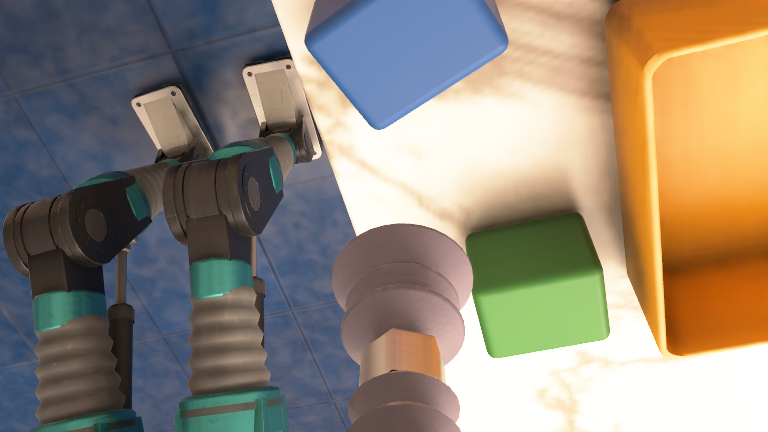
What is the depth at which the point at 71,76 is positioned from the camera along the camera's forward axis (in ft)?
3.938

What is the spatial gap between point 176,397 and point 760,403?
1514 millimetres

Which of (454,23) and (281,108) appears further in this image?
(281,108)

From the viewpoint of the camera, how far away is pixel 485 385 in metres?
0.355

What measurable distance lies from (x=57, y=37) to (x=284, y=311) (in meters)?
0.688

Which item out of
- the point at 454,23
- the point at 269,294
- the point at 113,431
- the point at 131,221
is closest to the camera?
the point at 454,23

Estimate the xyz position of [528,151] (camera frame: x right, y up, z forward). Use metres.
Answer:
(0.057, 0.025, 0.277)

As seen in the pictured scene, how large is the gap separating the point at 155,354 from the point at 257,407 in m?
0.940

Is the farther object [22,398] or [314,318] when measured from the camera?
[22,398]

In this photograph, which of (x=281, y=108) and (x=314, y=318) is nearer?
(x=281, y=108)

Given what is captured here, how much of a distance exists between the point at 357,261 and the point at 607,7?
6.68 inches

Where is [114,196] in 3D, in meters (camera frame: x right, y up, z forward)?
(-0.350, 0.025, 0.914)

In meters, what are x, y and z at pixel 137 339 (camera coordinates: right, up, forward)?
(-0.546, -0.274, 1.560)

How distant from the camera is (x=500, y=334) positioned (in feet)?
0.916

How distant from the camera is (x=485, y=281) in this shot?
0.886 feet

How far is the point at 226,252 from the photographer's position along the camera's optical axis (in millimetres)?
780

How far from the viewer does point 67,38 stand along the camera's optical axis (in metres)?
1.162

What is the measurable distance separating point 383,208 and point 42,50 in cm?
108.4

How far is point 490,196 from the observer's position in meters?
0.289

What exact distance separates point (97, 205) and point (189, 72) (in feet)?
1.306

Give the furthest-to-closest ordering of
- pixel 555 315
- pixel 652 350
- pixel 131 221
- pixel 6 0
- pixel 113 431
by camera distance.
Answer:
pixel 6 0
pixel 131 221
pixel 113 431
pixel 652 350
pixel 555 315

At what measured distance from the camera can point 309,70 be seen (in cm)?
25.9

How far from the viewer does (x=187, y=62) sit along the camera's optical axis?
118.3 cm
